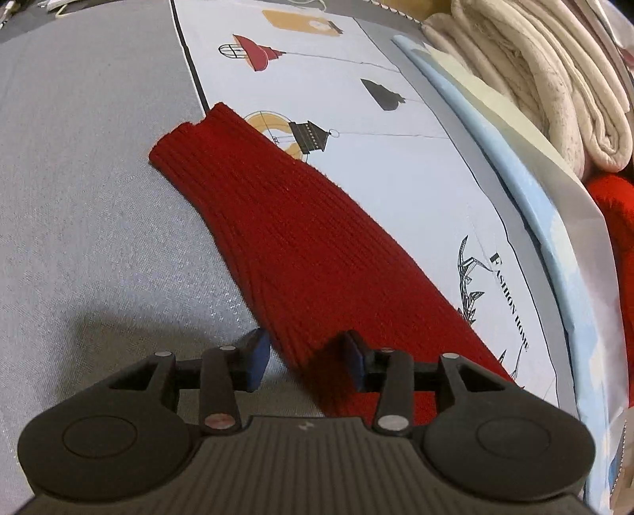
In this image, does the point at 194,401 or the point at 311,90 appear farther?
the point at 311,90

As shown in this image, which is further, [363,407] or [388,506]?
[363,407]

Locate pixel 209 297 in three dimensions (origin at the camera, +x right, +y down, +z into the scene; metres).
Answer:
(-0.058, 0.020, 0.166)

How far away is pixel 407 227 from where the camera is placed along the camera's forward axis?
255 millimetres

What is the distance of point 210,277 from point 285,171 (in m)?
0.09

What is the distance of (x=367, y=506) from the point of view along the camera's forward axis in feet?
0.12

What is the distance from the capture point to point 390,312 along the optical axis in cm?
18.7

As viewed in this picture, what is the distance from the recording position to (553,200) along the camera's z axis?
40.2 centimetres

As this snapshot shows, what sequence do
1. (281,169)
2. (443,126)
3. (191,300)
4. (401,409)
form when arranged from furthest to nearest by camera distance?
(443,126)
(281,169)
(191,300)
(401,409)

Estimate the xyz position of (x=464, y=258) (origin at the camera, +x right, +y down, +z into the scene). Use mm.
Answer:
(162, -6, 279)

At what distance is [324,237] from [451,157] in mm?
265

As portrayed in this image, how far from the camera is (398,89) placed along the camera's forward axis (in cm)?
35.3

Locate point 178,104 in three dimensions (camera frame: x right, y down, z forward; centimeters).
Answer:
(-10.8, -13.2, 20.2)

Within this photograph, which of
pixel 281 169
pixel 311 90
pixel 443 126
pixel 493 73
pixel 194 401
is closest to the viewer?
pixel 194 401

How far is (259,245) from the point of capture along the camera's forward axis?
180 millimetres

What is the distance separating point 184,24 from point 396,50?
14.57 inches

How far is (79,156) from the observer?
0.15 meters

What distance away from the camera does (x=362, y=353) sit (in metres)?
0.11

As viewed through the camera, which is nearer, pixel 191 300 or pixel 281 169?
pixel 191 300

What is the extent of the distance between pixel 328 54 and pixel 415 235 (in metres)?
0.27

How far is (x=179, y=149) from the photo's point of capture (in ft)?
0.59

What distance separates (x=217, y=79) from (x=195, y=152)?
104 mm

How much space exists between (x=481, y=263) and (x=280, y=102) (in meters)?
0.27
